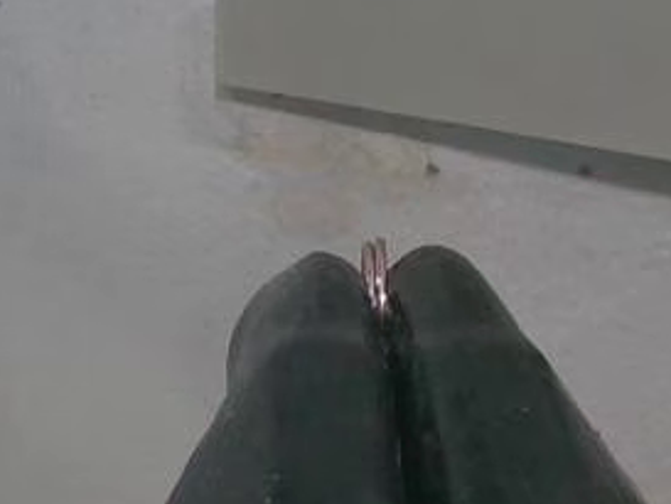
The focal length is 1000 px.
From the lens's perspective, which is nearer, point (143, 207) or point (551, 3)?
point (551, 3)

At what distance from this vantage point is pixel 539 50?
30.9 centimetres

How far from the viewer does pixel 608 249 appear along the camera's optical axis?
321 millimetres

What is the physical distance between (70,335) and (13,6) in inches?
6.10

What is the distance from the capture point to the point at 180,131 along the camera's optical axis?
39.3 centimetres

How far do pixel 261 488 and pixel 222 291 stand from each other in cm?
34.8

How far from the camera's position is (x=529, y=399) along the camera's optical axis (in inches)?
2.82

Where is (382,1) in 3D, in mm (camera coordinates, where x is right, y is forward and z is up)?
(15, 329, 84)

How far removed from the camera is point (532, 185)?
0.326m

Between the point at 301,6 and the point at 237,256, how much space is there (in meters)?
0.107

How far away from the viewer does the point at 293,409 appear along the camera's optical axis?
2.76 inches

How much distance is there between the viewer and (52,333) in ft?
1.556

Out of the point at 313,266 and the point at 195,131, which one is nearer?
the point at 313,266

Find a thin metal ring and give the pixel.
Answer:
(377, 269)

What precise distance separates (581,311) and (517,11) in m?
0.100

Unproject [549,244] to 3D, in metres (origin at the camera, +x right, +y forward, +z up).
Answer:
(0.070, 0.331, 0.003)

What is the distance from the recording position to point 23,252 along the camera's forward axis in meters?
0.465

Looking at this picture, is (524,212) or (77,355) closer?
(524,212)
